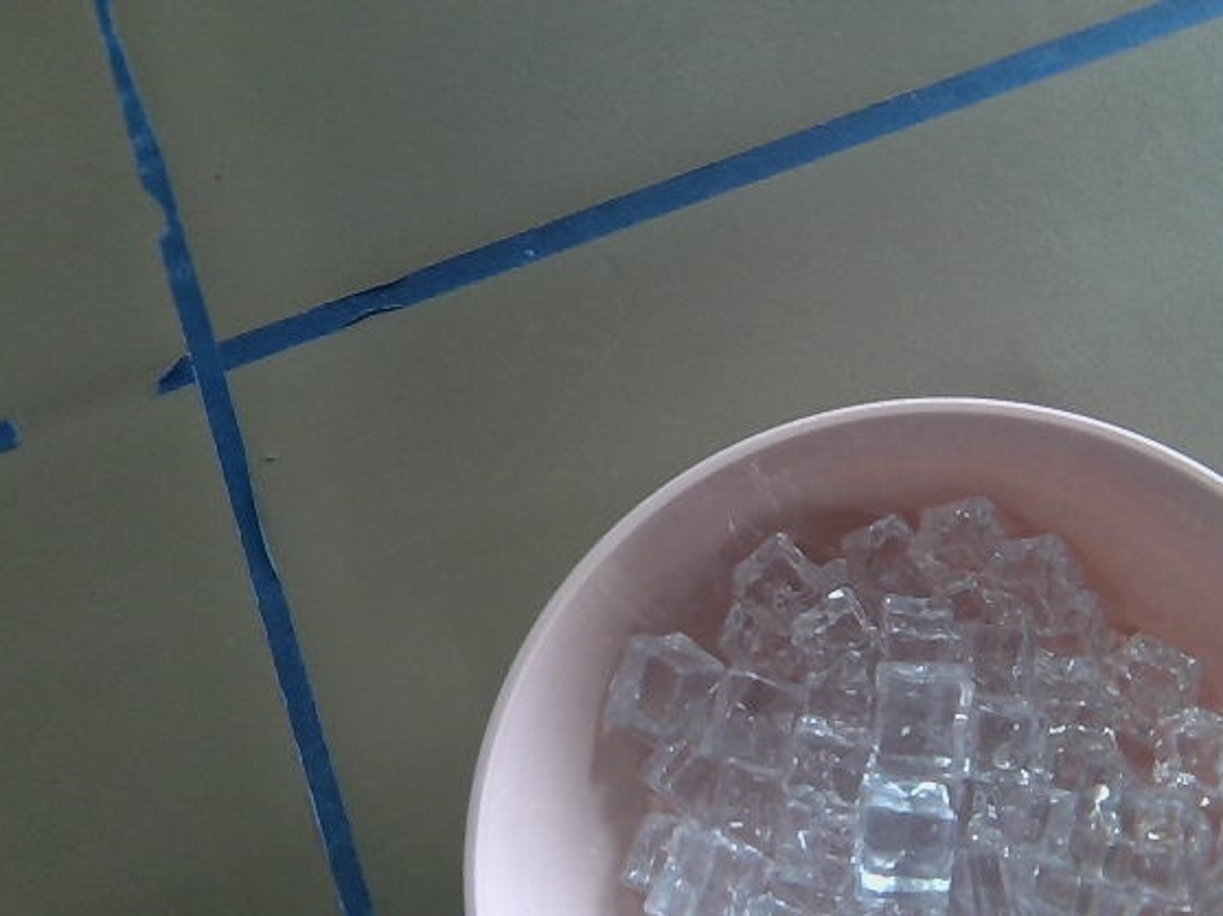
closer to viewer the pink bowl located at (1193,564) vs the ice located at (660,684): the pink bowl
